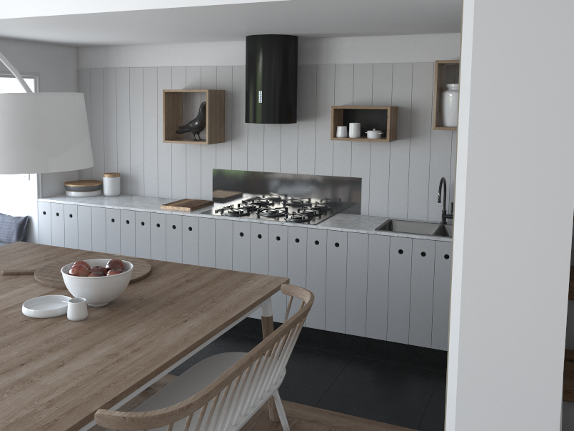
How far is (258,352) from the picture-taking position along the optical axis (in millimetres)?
2228

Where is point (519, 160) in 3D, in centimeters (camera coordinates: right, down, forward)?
(40, -10, 112)

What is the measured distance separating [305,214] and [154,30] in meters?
1.81

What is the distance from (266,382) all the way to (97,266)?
0.91 m

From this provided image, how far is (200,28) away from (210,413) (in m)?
2.97

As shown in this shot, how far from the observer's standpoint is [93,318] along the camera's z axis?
2.64 meters

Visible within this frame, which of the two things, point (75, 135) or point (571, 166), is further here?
point (75, 135)

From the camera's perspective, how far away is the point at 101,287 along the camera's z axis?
8.79 ft

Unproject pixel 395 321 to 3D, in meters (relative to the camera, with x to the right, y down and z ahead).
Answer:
(0.76, 0.74, 4.52)

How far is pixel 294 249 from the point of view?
15.5 feet

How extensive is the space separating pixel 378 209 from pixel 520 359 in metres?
3.87

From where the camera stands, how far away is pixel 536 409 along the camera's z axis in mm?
1179

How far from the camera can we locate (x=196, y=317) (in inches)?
106

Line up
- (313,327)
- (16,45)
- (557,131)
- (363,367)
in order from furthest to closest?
(16,45), (313,327), (363,367), (557,131)

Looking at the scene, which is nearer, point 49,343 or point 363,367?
point 49,343

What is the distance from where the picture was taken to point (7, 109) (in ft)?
7.12

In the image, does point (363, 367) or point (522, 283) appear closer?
point (522, 283)

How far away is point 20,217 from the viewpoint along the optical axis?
18.6 ft

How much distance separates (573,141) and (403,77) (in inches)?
151

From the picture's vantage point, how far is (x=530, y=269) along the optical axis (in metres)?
1.14

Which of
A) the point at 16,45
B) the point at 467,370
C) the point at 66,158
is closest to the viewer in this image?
the point at 467,370

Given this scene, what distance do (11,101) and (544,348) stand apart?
1865mm

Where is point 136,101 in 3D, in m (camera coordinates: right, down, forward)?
(-1.39, -1.05, 5.71)
